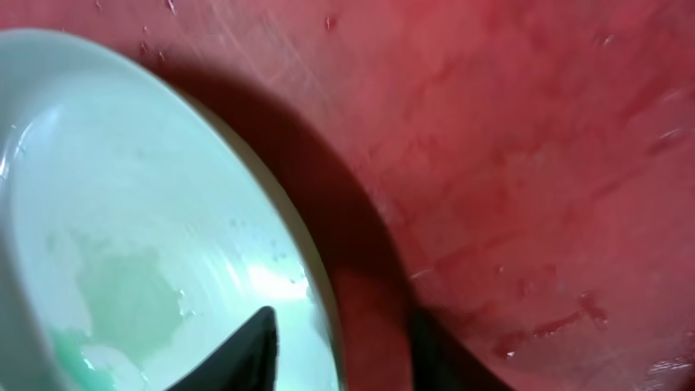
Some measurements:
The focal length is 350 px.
1. According to the camera on the gripper, do we move up or down to point at the white plate at [155, 239]?
Up
2. How far must I push the gripper forward so the fingertips line up with the white plate at [155, 239] in inches? Roughly is fine.
1 in
